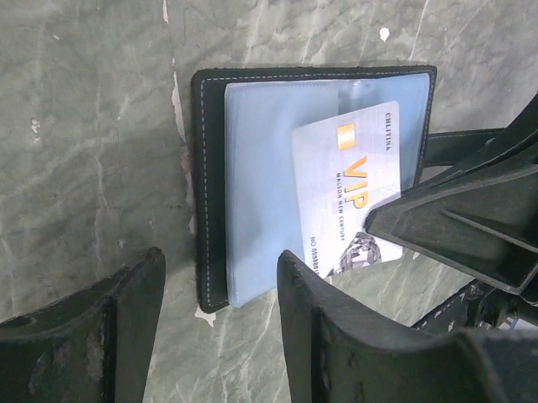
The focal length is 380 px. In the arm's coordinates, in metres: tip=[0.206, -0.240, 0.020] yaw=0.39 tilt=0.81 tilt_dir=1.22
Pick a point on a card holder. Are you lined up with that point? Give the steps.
Card holder: at (242, 167)
Spot straight below the gripper: (204, 245)
Gap right in the picture ~ 0.015 m
Gap up in the picture ~ 0.033 m
Picture right, in the arm's axes = (cos(yaw), sin(yaw)) = (cos(0.39), sin(0.39)) = (0.925, 0.380)
Picture up, in the arm's axes = (-sin(yaw), cos(yaw)) = (-0.380, 0.925)
Move = gap right * picture right + gap up * picture up = 0.015 * (0.925, 0.380) + 0.033 * (-0.380, 0.925) = (0.001, 0.036) m
New position = tip + move = (0.206, -0.240) + (0.001, 0.036) = (0.207, -0.204) m
Length of the move = sqrt(0.001**2 + 0.036**2) = 0.036 m
Lined up (within 0.02 m)? 0.036 >= 0.02, so no
